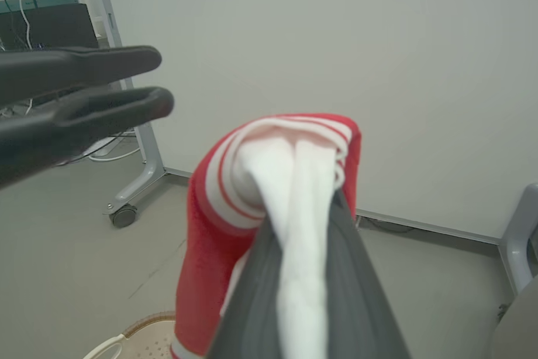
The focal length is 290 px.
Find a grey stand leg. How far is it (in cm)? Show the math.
Position in the image: (535, 196)
Endpoints: (510, 283), (532, 184)
Span in pixels = √((532 − 510)² + (283 − 184)²) = 101 px
Real span ≈ 20.6 cm
Depth = focal length × real span / span in pixels = 290 × 20.6 / 101 = 59.1 cm
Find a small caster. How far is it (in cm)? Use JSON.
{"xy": [122, 216], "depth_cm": 75.1}
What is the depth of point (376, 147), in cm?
61.3
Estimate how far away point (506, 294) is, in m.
0.600
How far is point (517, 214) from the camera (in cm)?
58.5
